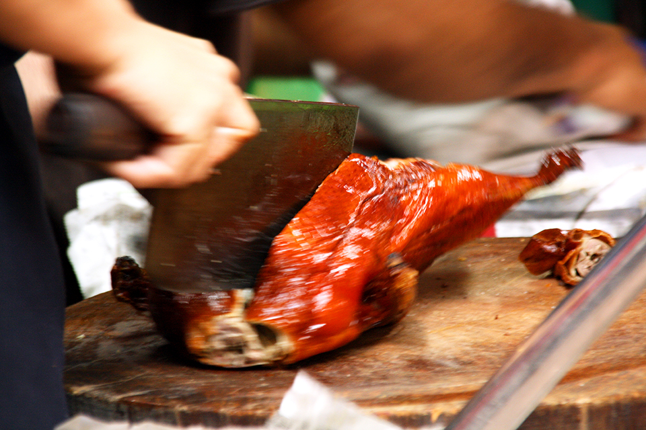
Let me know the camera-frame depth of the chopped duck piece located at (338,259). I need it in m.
about 0.581 m
